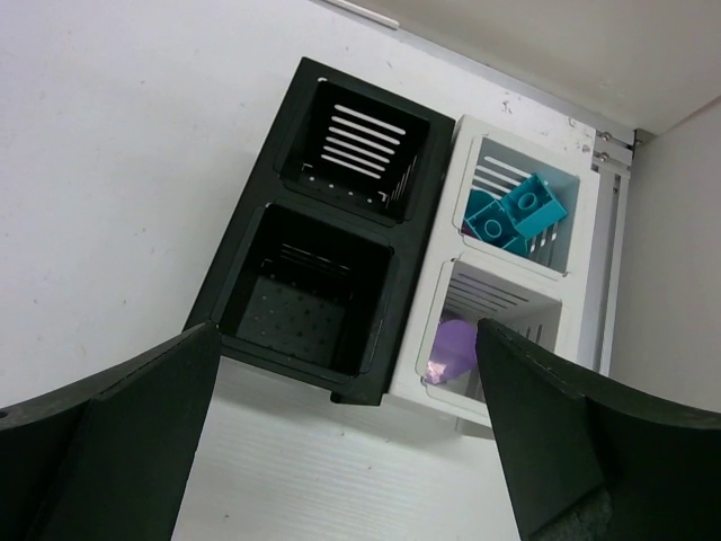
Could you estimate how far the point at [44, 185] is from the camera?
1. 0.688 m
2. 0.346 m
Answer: 2
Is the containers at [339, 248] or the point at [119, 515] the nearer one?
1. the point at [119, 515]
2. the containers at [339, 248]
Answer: 1
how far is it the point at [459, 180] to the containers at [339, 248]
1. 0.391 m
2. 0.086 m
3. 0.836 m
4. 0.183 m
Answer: 2
